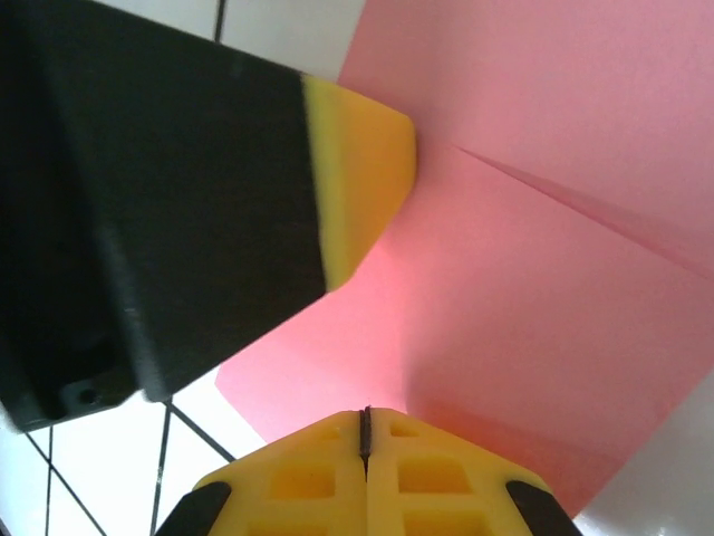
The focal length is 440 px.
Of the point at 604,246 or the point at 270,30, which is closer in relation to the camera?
the point at 604,246

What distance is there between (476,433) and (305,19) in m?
0.112

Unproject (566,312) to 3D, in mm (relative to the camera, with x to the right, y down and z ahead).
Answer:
(41, 8, 86)

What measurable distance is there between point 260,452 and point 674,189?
0.083 metres

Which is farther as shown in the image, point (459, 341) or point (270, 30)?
point (270, 30)

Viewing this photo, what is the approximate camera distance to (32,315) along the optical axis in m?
0.065

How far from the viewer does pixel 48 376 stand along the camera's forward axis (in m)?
0.070

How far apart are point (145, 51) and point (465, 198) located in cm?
6.6

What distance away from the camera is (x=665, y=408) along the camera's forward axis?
79 millimetres

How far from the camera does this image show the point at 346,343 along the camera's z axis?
0.118m

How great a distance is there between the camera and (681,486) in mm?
79

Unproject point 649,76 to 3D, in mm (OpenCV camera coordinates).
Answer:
(50, -33, 74)

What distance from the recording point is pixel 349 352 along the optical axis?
0.388 feet

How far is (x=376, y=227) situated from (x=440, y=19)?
0.160 feet

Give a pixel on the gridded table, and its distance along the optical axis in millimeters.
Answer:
[100, 480], 215 millimeters

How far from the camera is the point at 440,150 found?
97 millimetres

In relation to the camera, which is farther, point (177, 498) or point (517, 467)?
point (177, 498)

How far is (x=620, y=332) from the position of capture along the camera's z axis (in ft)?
0.267
